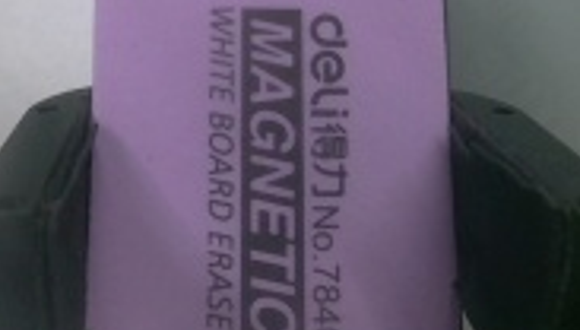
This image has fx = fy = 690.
Depth of the surface at (188,52) from the viewer? Round it.
=> That's 3 in.
Let me know the depth of the purple eraser at pixel (270,131). Round it.
=> Maybe 3 in.
Judge whether the surface at (239,315) lies more than 1.7 in away from the camera.
=> yep
Which is closer: the surface at (52,46), the surface at (20,150)?
=> The surface at (20,150) is closest.
